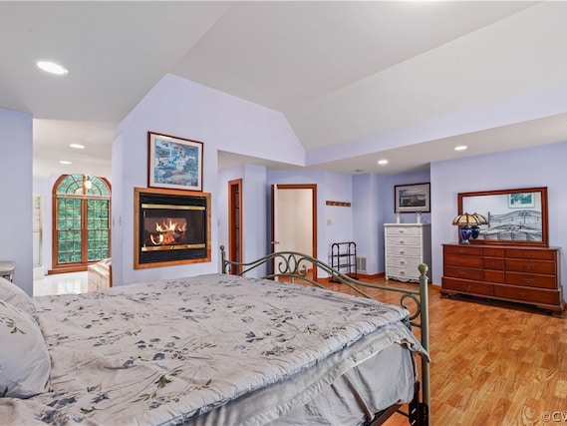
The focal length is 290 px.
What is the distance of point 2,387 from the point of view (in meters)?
0.81

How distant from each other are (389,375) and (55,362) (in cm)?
138

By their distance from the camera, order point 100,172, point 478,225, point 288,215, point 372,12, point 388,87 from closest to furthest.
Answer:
point 372,12 → point 388,87 → point 478,225 → point 100,172 → point 288,215

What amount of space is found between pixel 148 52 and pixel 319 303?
1.95 meters

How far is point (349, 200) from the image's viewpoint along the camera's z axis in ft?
21.8

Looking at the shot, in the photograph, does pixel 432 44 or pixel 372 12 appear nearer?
pixel 372 12

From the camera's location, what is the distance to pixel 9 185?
9.40 feet

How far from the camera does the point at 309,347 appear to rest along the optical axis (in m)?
1.10

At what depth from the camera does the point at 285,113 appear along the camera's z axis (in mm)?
4770

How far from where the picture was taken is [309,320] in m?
1.42

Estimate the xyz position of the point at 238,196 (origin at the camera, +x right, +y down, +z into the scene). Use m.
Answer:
(-0.83, -0.31, 5.48)

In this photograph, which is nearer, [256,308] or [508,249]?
[256,308]

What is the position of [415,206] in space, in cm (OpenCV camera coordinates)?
(283, -15, 629)

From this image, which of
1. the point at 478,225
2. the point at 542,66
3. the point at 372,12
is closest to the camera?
the point at 372,12

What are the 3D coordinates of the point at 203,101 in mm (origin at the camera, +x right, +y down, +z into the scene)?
(-1038, -1456, 3857)

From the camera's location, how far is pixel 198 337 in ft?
4.09

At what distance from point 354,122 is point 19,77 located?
3.73 metres

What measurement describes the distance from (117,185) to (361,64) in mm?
3080

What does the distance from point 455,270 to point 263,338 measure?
4.33 metres

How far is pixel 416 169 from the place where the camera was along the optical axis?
5986mm

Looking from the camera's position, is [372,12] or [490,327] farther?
[490,327]

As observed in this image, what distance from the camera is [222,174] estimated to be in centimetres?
589

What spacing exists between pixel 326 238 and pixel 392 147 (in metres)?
2.47
